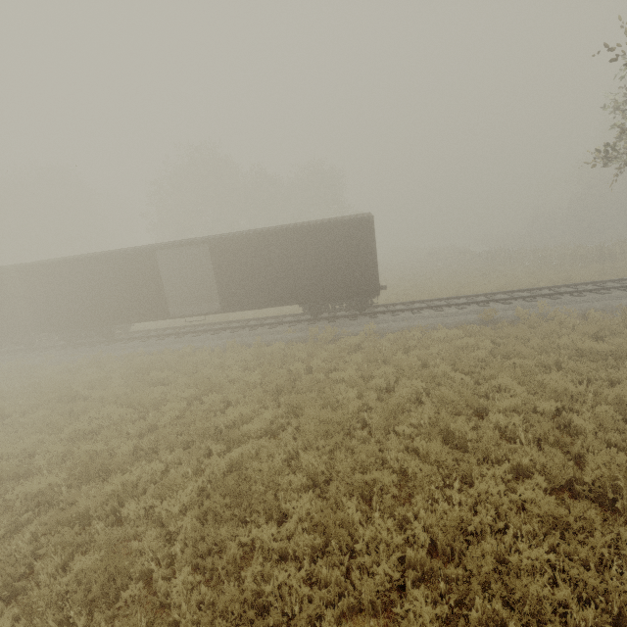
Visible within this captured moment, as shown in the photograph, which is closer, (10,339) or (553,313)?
(553,313)

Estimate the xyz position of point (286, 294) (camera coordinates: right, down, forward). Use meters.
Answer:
(-1.32, -0.93, 15.34)

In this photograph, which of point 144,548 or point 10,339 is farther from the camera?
point 10,339

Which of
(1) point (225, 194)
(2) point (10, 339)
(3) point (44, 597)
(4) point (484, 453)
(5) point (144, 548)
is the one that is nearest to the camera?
(3) point (44, 597)

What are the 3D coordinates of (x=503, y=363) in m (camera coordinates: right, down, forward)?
(5.93, 1.58, 9.81)

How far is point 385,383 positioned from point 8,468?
30.5 feet

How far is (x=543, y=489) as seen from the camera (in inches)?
199

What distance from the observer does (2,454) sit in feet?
26.3

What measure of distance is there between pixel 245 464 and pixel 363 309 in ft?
35.7

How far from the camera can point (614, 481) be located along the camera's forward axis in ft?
15.7

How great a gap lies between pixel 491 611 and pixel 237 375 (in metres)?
8.87

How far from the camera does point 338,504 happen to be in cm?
517

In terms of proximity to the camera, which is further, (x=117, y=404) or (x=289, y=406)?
(x=117, y=404)

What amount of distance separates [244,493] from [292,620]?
6.48ft

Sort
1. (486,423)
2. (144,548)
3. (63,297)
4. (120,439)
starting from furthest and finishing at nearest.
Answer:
1. (63,297)
2. (120,439)
3. (486,423)
4. (144,548)

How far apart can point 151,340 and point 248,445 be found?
41.6ft

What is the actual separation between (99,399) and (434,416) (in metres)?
10.8

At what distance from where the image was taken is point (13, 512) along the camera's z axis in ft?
20.2

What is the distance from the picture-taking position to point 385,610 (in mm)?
3934

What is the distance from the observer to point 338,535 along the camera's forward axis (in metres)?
4.55

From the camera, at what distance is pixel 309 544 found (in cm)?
460
